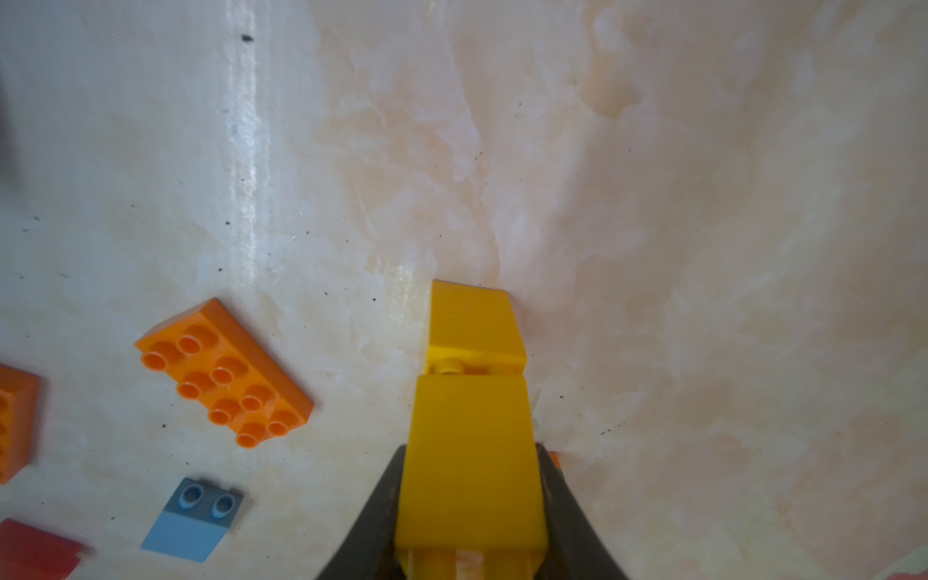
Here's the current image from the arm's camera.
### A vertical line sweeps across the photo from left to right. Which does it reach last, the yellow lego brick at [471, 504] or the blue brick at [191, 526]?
The yellow lego brick

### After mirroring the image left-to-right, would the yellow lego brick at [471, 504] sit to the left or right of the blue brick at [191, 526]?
Left

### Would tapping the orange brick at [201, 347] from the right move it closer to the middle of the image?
No

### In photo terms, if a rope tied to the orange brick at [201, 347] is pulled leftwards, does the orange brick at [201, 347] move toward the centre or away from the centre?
Away from the centre

